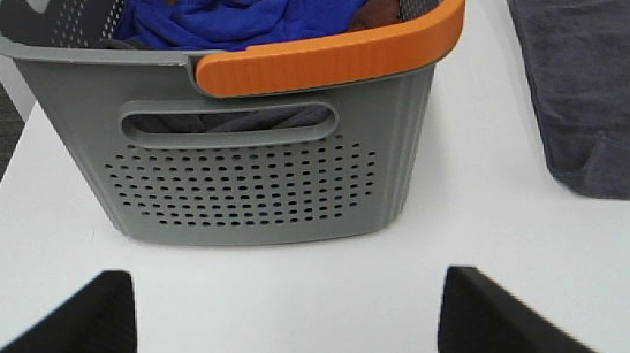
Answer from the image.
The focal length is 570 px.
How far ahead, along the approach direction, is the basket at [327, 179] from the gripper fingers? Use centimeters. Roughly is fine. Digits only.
23
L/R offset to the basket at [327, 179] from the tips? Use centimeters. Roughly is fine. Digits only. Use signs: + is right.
+3
